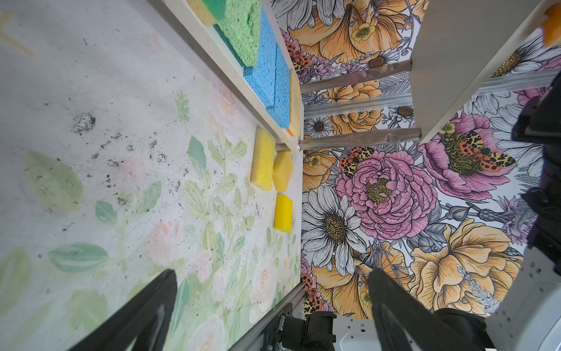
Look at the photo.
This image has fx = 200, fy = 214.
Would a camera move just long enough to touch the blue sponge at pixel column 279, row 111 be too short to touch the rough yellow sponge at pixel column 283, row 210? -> yes
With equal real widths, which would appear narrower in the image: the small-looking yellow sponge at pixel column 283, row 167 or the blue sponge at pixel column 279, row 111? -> the small-looking yellow sponge
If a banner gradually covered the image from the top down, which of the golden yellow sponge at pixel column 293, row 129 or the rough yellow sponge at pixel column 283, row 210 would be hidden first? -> the golden yellow sponge
